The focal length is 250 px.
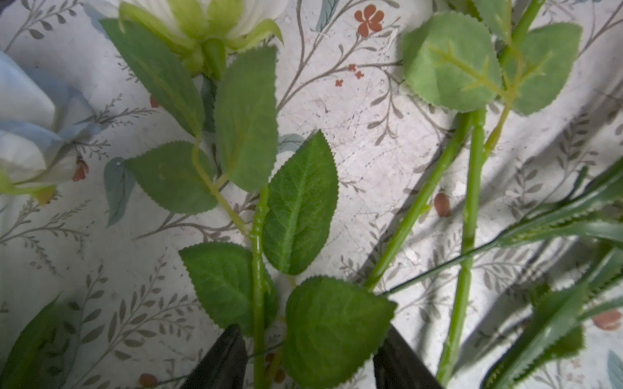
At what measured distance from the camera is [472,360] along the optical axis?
0.110 m

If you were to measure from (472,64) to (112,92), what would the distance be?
0.175 m

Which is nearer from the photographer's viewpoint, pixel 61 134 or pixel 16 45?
pixel 61 134

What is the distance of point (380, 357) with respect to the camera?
0.290 feet

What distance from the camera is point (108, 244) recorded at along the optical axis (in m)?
0.122

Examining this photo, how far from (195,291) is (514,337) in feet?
0.478

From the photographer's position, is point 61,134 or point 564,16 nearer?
point 61,134

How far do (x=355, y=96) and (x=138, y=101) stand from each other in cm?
11.4

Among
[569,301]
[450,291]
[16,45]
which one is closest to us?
[569,301]

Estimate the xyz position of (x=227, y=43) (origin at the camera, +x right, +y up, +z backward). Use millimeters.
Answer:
(-38, 65, -113)

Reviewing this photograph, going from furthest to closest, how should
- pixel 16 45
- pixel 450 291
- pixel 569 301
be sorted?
pixel 16 45
pixel 450 291
pixel 569 301

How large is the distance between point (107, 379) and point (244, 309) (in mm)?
75

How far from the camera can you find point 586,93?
0.120 m

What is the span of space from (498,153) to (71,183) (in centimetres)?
21.3

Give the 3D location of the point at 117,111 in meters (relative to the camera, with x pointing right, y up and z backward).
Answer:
(-0.103, 0.041, -0.129)

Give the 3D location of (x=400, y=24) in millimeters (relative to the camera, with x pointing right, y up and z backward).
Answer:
(45, 81, -127)

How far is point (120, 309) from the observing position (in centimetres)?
11.9

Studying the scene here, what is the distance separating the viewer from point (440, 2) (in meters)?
0.127

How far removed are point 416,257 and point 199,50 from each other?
0.131 metres

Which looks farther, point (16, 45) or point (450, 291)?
point (16, 45)

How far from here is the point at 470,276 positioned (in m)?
0.108

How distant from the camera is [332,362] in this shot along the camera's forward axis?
8.1 centimetres

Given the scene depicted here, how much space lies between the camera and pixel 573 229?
0.098 meters
